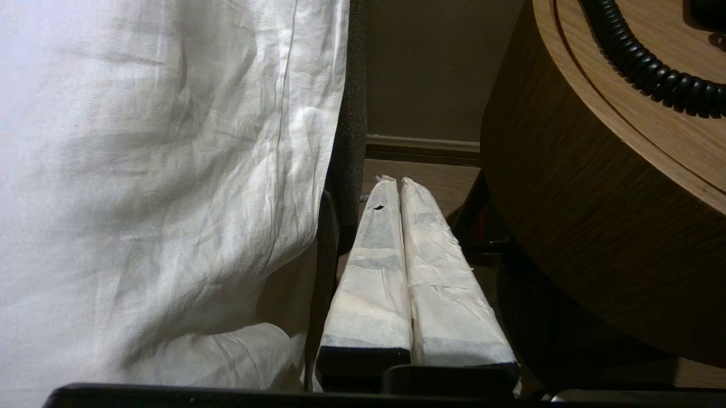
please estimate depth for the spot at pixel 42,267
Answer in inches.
Depth: 5.0 in.
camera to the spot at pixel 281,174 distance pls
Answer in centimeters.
Its depth is about 22.3 cm.
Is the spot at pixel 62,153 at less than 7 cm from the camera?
No.
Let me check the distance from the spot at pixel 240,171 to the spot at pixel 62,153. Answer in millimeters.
80 mm
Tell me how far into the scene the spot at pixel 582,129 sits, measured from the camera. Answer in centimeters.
Somewhere near 22.3 cm.
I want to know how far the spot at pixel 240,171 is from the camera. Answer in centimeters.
That's 20.2 cm.
